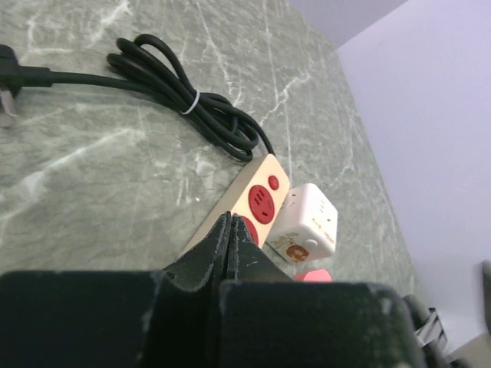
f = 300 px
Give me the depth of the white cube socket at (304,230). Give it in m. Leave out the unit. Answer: 0.277
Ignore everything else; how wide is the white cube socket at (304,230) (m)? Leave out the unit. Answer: 0.061
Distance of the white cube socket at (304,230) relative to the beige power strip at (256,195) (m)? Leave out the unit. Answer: 0.055
